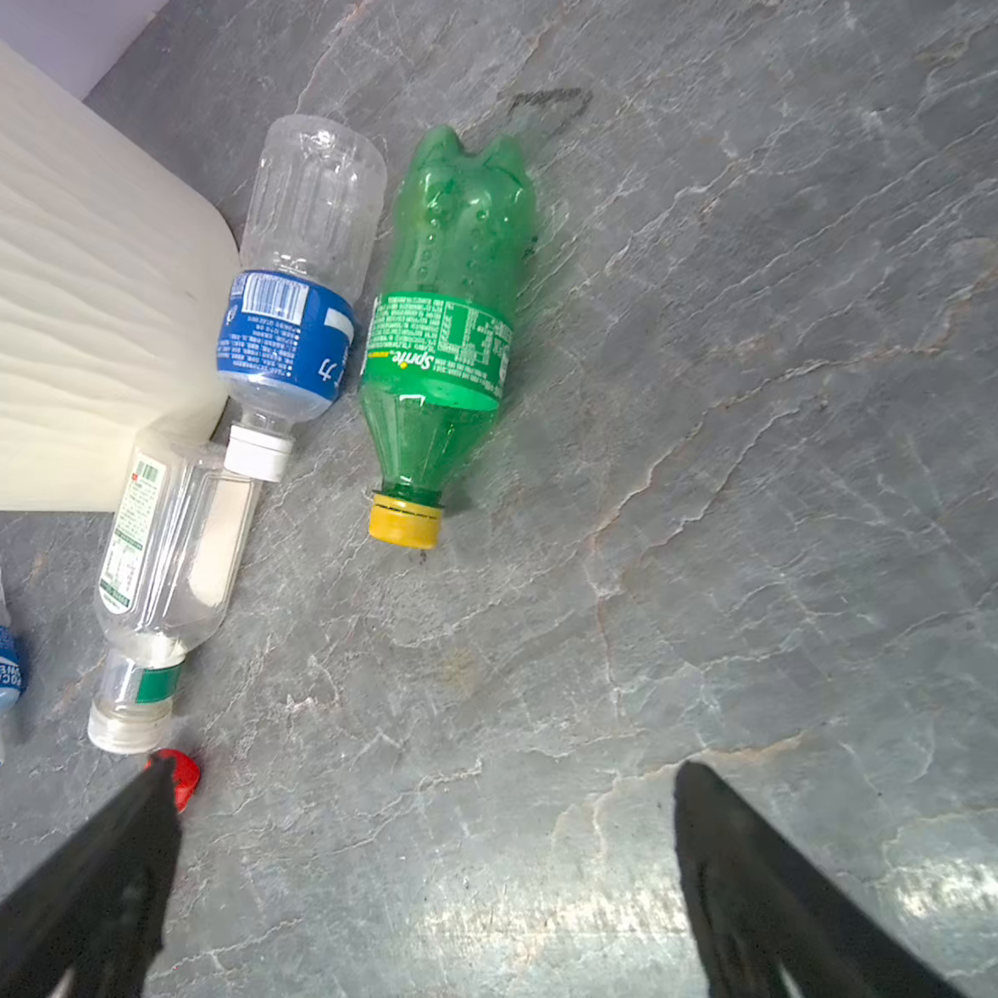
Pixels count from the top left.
**Should a centred tool travel towards or away from the left side of the frame to grab the white cap near 259,452?**
Towards.

**Which side of the white cap near 259,452 would I tap, left or right as seen in the image, to move it closer to the green plastic bottle near 462,212?**
Left.

